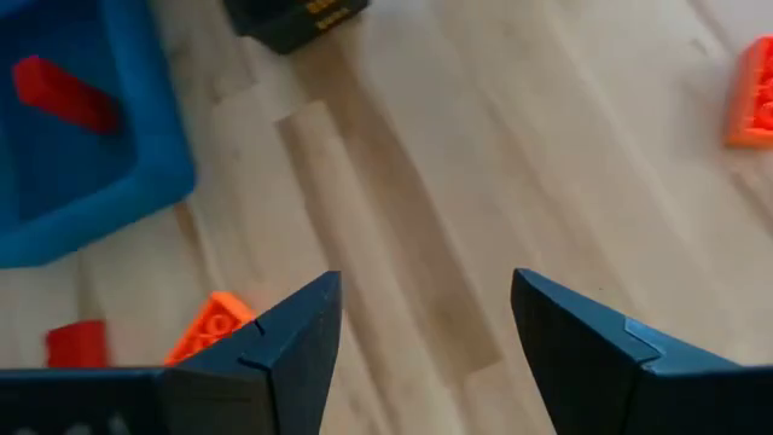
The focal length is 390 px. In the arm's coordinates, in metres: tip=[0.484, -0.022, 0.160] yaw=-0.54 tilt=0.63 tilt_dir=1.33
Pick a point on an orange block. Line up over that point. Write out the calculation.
Orange block: pixel (750, 121)
Where the gripper would land: (459, 299)
Offset right in the image ≈ 0.179 m
Offset up in the image ≈ 0.105 m
Image right, in the arm's axes = (cos(yaw), sin(yaw)) = (cos(-0.54), sin(-0.54)) = (0.858, -0.514)
Image up, in the arm's axes = (-sin(yaw), cos(yaw)) = (0.514, 0.858)
Move = offset right × image right + offset up × image up = 0.179 × (0.858, -0.514) + 0.105 × (0.514, 0.858) = (0.208, -0.002) m
New position = tip + move = (0.484, -0.022) + (0.208, -0.002) = (0.692, -0.024) m
Length of the move = √(0.208² + (-0.002)²) = 0.208 m
Lined up already (within 0.02 m)? 0.208 ≥ 0.02, so no
